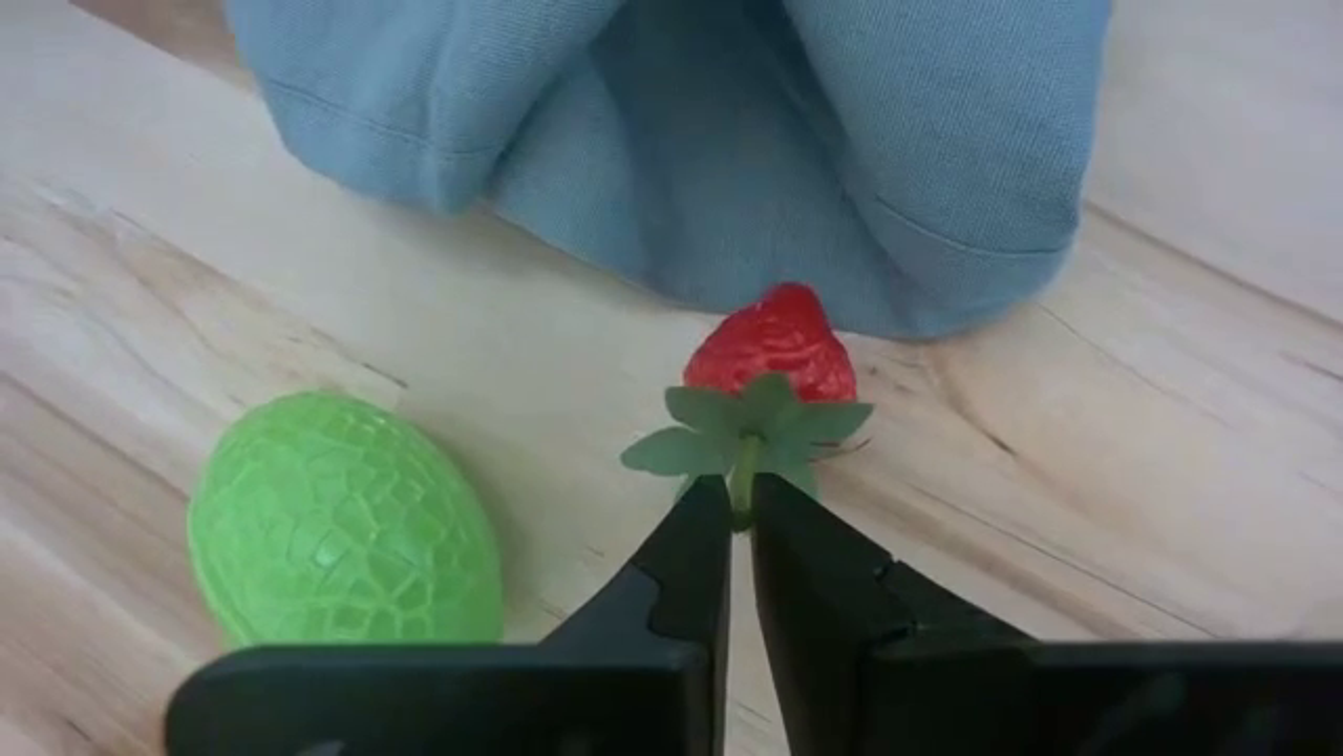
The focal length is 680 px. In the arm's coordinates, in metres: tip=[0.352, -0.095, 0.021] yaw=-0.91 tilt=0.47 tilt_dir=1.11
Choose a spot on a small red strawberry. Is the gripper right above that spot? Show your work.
Small red strawberry: pixel (775, 341)
Going straight down, the gripper lands at: (760, 481)
Offset right in the picture ≈ 0.004 m
Offset up in the picture ≈ 0.027 m
Picture right, in the arm's axes = (cos(yaw), sin(yaw)) = (cos(-0.91), sin(-0.91)) = (0.614, -0.790)
Picture up, in the arm's axes = (-sin(yaw), cos(yaw)) = (0.790, 0.614)
Move = offset right * picture right + offset up * picture up = 0.004 * (0.614, -0.790) + 0.027 * (0.790, 0.614) = (0.024, 0.013) m
Target = tip + move = (0.352, -0.095) + (0.024, 0.013) = (0.376, -0.082) m
Distance to move = sqrt(0.024^2 + 0.013^2) = 0.027 m
Lined up (within 0.02 m)? 0.027 >= 0.02, so no
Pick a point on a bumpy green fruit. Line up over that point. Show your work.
Bumpy green fruit: pixel (347, 528)
Going straight down, the gripper lands at: (760, 481)
Offset right in the picture ≈ -0.065 m
Offset up in the picture ≈ -0.005 m
Picture right, in the arm's axes = (cos(yaw), sin(yaw)) = (cos(-0.91), sin(-0.91)) = (0.614, -0.790)
Picture up, in the arm's axes = (-sin(yaw), cos(yaw)) = (0.790, 0.614)
Move = offset right * picture right + offset up * picture up = -0.065 * (0.614, -0.790) + (-0.005) * (0.790, 0.614) = (-0.044, 0.048) m
Target = tip + move = (0.352, -0.095) + (-0.044, 0.048) = (0.308, -0.047) m
Distance to move = sqrt((-0.044)^2 + 0.048^2) = 0.065 m
Already lined up (within 0.02 m)? 0.065 >= 0.02, so no
